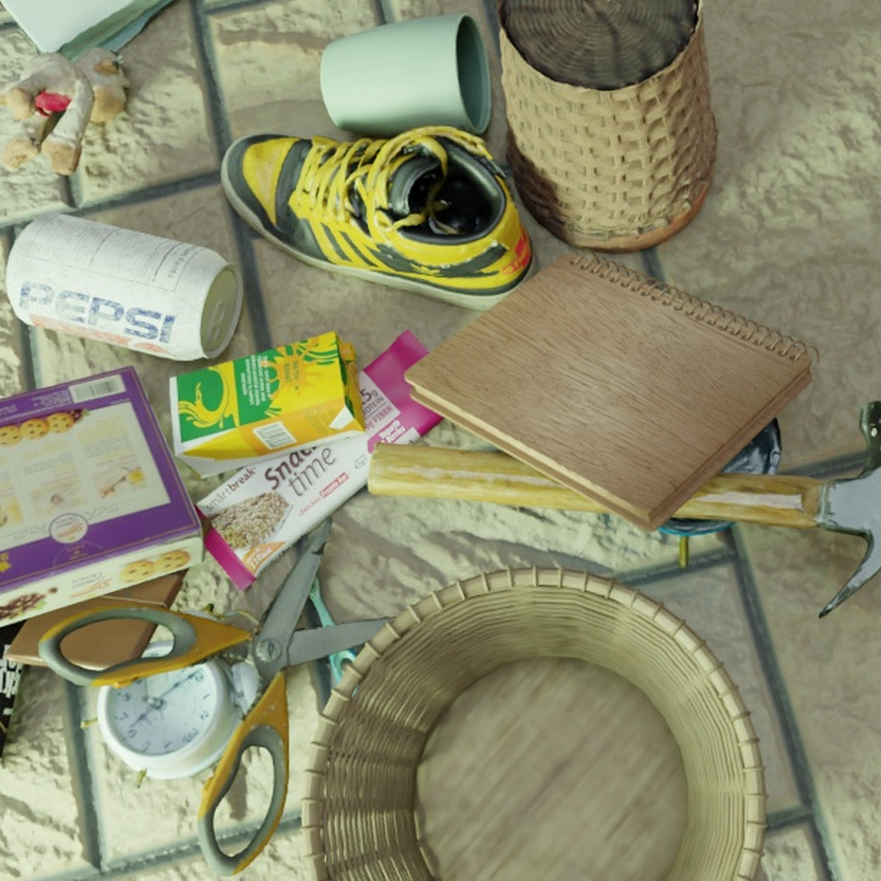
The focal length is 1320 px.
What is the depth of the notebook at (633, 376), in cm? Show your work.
Endpoints: (407, 379), (812, 353)
True span ≈ 25.6 cm
Apparent span = √((812 − 407)² + (379 − 353)²) = 406 px
Depth = focal length × true span / apparent span = 1320 × 25.6 / 406 = 83.2 cm
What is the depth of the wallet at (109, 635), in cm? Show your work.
Endpoints: (7, 652), (175, 598)
True span ≈ 11.1 cm
Apparent span = √((175 − 7)² + (652 − 598)²) = 176 px
Depth = focal length × true span / apparent span = 1320 × 11.1 / 176 = 83.2 cm
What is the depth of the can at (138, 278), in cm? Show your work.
Endpoints: (8, 258), (239, 317)
True span ≈ 16.1 cm
Apparent span = √((239 − 8)² + (317 − 258)²) = 238 px
Depth = focal length × true span / apparent span = 1320 × 16.1 / 238 = 89.3 cm
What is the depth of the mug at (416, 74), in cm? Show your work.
Endpoints: (319, 74), (489, 74)
True span ≈ 12.2 cm
Apparent span = 489 − 319 = 170 px
Depth = focal length × true span / apparent span = 1320 × 12.2 / 170 = 94.7 cm
